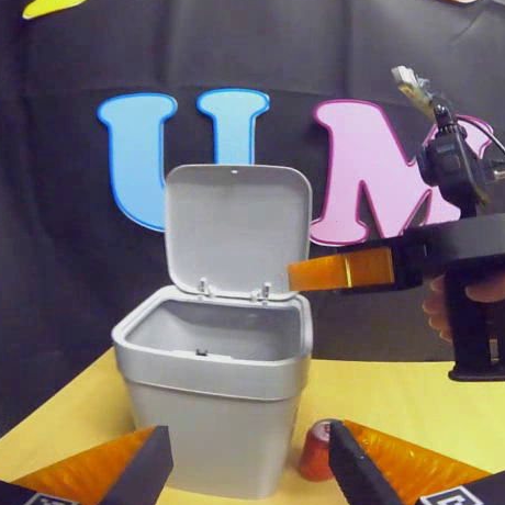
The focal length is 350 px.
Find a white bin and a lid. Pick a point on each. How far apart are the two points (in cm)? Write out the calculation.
White bin: at (211, 341), depth ≈ 54.6 cm
Lid: at (235, 204), depth ≈ 45.4 cm
Offset across the image ≈ 23.6 cm
Depth offset = 54.6 − 45.4 = 9.2 cm
Total distance = √(offset across the image² + depth offset²) = √(23.6² + 9.2²) = 25.3 cm
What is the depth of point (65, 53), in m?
0.559
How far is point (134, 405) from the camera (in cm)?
35.0
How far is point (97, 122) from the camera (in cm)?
60.7
